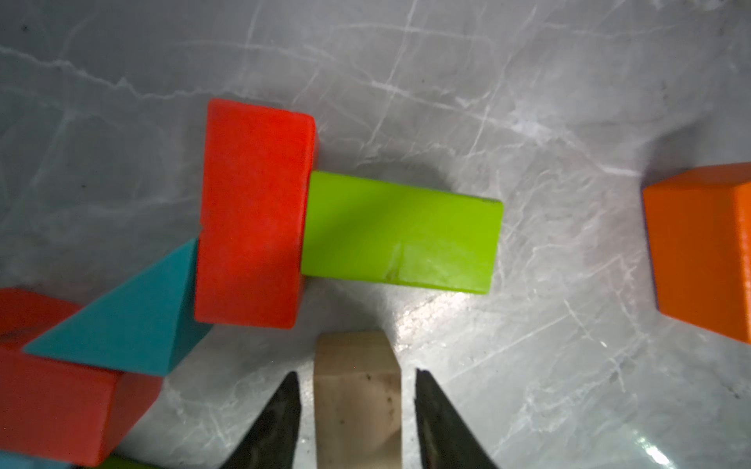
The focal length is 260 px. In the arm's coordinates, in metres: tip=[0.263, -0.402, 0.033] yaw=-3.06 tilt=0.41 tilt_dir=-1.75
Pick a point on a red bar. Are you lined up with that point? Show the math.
Red bar: pixel (262, 149)
Going straight down, the gripper lands at: (362, 355)
Error right in the picture ≈ -0.031 m
Error up in the picture ≈ 0.075 m
Picture right, in the arm's axes = (cos(yaw), sin(yaw)) = (cos(-3.06), sin(-3.06)) = (-0.997, -0.082)
Picture up, in the arm's axes = (-sin(yaw), cos(yaw)) = (0.082, -0.997)
Move = error right × picture right + error up × picture up = -0.031 × (-0.997, -0.082) + 0.075 × (0.082, -0.997) = (0.037, -0.072) m
Goal = tip + move = (0.263, -0.402) + (0.037, -0.072) = (0.300, -0.474) m
Length of the move = √(0.037² + (-0.072)²) = 0.081 m
Lined up (within 0.02 m)? 0.081 ≥ 0.02, so no
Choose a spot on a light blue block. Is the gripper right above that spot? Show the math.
Light blue block: pixel (137, 331)
Going straight down, the gripper lands at: (362, 355)
Error right in the picture ≈ -0.068 m
Error up in the picture ≈ 0.026 m
Picture right, in the arm's axes = (cos(yaw), sin(yaw)) = (cos(-3.06), sin(-3.06)) = (-0.997, -0.082)
Picture up, in the arm's axes = (-sin(yaw), cos(yaw)) = (0.082, -0.997)
Move = error right × picture right + error up × picture up = -0.068 × (-0.997, -0.082) + 0.026 × (0.082, -0.997) = (0.070, -0.020) m
Goal = tip + move = (0.263, -0.402) + (0.070, -0.020) = (0.333, -0.422) m
Length of the move = √(0.070² + (-0.020)²) = 0.073 m
Lined up (within 0.02 m)? 0.073 ≥ 0.02, so no
